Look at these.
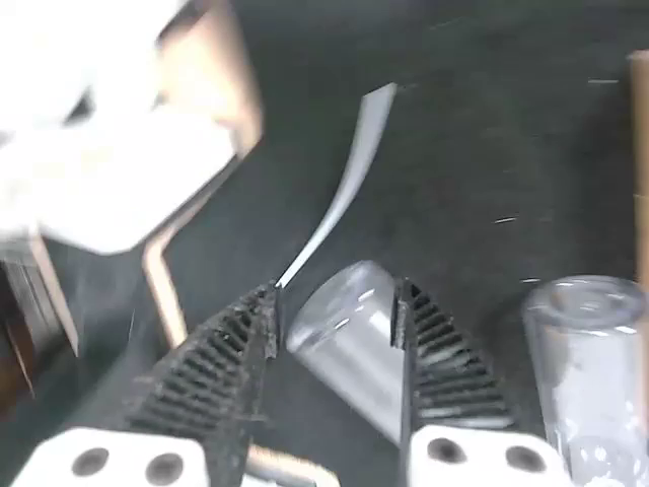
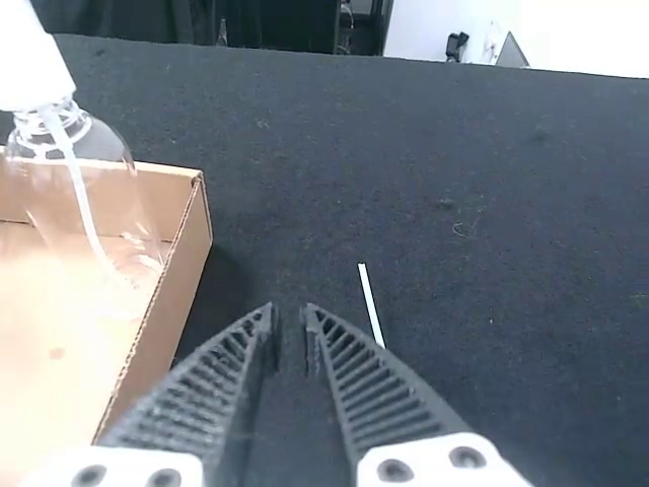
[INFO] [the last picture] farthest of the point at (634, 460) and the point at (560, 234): the point at (560, 234)
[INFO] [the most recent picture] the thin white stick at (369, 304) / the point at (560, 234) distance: 5.2 inches
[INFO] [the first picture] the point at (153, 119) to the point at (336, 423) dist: 6.0 inches
